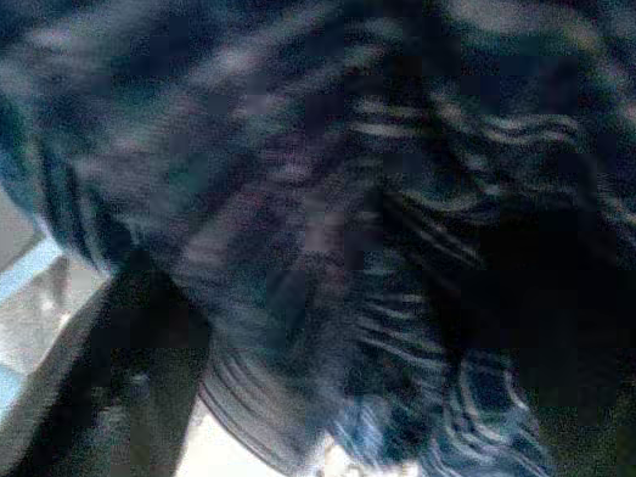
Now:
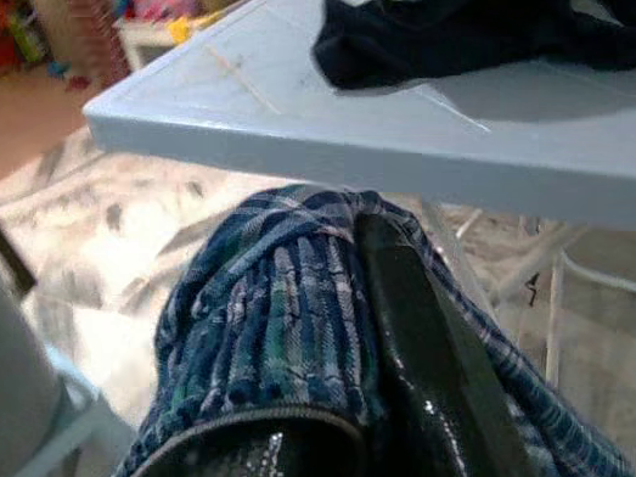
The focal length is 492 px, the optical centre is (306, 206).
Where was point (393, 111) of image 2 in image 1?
out of view
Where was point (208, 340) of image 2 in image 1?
on the gripper
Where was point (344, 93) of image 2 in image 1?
out of view
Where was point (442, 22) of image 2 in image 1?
out of view
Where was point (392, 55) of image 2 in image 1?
out of view
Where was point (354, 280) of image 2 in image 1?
on the gripper
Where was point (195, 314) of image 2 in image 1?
on the gripper
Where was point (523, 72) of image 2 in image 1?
out of view
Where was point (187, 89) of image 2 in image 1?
out of view
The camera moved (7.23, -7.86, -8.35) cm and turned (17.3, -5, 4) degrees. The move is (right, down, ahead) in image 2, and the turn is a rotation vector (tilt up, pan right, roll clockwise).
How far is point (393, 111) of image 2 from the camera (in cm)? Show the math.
In image 1: out of view, so can't triangulate
Depth by eye ≈ 39.1 cm
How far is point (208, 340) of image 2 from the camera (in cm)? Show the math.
In image 1: it moves with the camera, so can't triangulate
Depth by eye ≈ 6.6 cm
